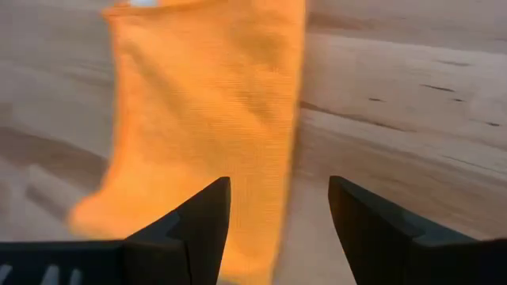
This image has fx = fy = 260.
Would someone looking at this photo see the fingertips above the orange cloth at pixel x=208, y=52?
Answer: no
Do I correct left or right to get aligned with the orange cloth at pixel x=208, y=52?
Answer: left
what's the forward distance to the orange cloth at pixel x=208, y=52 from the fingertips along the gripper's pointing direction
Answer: about 0.105 m
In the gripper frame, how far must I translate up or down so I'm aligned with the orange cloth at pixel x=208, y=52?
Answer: 0.052 m up
